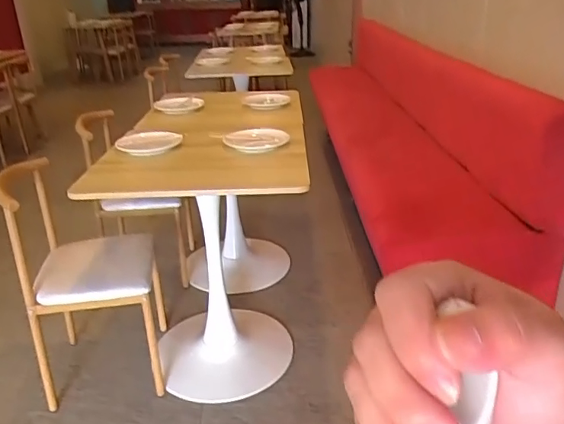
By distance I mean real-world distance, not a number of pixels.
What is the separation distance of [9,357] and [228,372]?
2.308 ft

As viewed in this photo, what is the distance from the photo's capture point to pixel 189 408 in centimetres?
151.7

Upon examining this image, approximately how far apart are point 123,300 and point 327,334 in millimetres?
759

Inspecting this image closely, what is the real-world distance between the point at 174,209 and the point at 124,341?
49.1 centimetres

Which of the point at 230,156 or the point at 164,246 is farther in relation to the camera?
the point at 164,246

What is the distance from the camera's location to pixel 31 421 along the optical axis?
1467mm

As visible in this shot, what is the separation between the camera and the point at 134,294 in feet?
4.56

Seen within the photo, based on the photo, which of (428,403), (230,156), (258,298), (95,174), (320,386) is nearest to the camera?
(428,403)

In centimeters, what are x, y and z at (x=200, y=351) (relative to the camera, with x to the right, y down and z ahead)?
(-25.5, 43.7, 162.7)

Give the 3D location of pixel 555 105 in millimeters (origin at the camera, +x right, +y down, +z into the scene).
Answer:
(722, -281, 1369)

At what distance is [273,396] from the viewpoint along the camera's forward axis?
1.55 meters

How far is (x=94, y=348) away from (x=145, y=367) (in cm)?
21.5

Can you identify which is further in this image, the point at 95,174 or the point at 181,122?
the point at 181,122

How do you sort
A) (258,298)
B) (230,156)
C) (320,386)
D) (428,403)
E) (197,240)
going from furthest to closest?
1. (197,240)
2. (258,298)
3. (320,386)
4. (230,156)
5. (428,403)

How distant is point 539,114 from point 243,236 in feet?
3.83

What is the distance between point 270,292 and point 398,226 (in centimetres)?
66.1

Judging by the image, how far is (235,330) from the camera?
1703 mm

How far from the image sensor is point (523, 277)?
1481 mm

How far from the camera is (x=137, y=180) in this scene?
50.39 inches

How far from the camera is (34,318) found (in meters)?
1.37

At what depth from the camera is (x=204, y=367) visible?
160.2 cm

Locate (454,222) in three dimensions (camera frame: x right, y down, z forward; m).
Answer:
(0.520, 0.031, 1.562)
